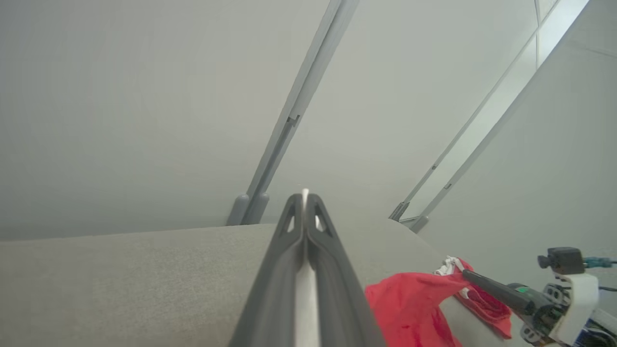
Comparing how far pixel <197, 187> and pixel <374, 82> are from the camera, the nearer is pixel <197, 187>.
The camera sees the post @ <294, 116> at a depth of 624 millimetres.
As the crow flies, pixel <301, 73> to the post @ <294, 116> is 109 millimetres.
From the viewpoint of this photo, pixel <301, 73> is 559 millimetres away.
The segment joining pixel <100, 23> and pixel <197, 187> has a length of 351 millimetres.
